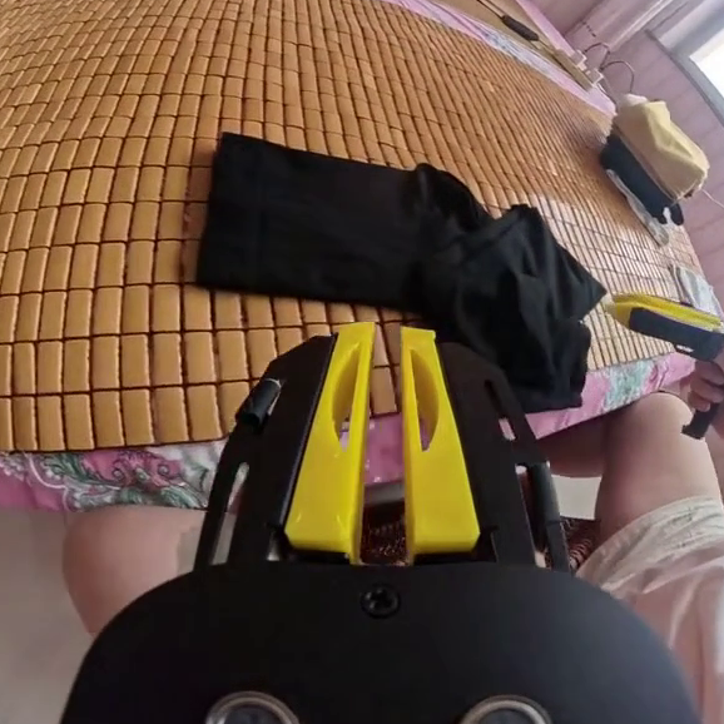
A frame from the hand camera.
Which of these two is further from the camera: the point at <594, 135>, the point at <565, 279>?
The point at <594, 135>
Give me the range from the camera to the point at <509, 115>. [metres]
0.57 metres
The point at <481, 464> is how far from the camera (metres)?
0.08 metres
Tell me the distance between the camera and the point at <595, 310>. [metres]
0.48 metres
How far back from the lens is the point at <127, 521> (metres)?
0.22 metres
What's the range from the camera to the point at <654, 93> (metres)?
1.13 metres
